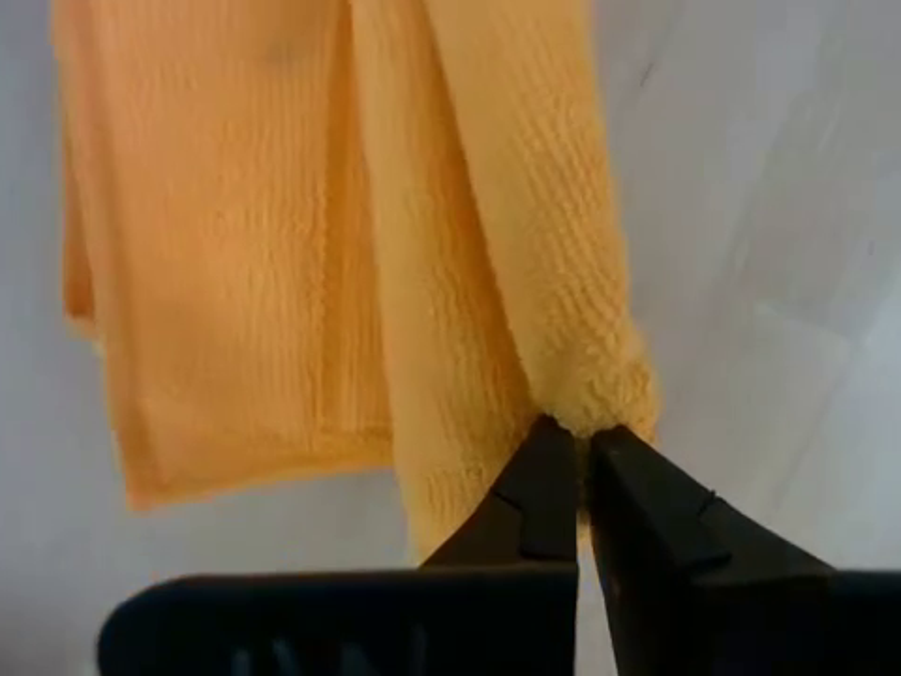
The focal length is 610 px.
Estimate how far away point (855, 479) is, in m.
0.165
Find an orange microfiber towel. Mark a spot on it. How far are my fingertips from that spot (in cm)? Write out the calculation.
Where the fingertips would meet: at (577, 450), depth ≈ 11.0 cm
Orange microfiber towel: at (348, 284), depth ≈ 11.9 cm
Ahead = object depth − fingertip depth = 11.9 − 11.0 = 0.9 cm
Right of the fingertips ≈ -4.4 cm
Down from the fingertips ≈ -3.1 cm
Total distance = √(ahead² + right² + down²) = √(0.9² + (-4.4)² + (-3.1)²) = 5.5 cm
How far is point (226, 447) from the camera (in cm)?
11.9
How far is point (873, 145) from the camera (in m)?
0.144
